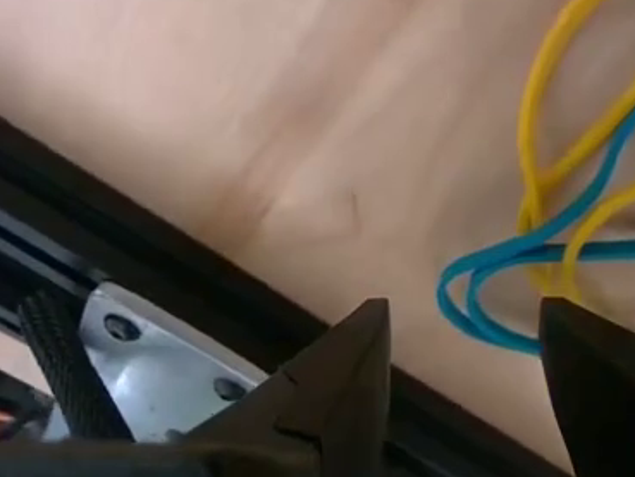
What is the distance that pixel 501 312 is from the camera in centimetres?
12.0

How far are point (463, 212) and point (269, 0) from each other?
0.171 feet

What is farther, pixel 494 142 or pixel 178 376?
pixel 178 376

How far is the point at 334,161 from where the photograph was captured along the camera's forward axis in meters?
0.113

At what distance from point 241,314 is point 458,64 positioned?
3.52 inches

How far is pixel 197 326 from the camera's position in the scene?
5.71 inches

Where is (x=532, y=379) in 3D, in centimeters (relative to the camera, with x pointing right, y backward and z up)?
(5.5, -13.6, -3.6)

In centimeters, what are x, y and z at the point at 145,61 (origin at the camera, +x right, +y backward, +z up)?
(-3.3, -11.5, 3.5)

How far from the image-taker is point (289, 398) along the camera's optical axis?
0.068 metres

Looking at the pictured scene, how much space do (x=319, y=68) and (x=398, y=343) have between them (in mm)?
79

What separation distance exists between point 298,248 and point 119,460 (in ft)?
0.329

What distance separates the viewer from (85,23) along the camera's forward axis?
115 mm

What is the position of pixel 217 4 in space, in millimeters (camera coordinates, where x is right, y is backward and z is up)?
(-17, -100, 40)

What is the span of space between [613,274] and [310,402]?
0.229ft

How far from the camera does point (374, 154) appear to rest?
108mm

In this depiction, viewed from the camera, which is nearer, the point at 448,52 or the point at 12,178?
the point at 448,52

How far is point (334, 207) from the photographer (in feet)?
0.401

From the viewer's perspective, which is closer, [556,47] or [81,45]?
[556,47]

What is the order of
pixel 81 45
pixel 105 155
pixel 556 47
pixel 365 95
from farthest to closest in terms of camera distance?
1. pixel 105 155
2. pixel 81 45
3. pixel 365 95
4. pixel 556 47

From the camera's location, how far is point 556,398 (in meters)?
0.090

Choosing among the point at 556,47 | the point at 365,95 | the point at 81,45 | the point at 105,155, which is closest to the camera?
the point at 556,47

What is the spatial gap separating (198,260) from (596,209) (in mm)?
98

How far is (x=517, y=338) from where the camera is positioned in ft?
0.389
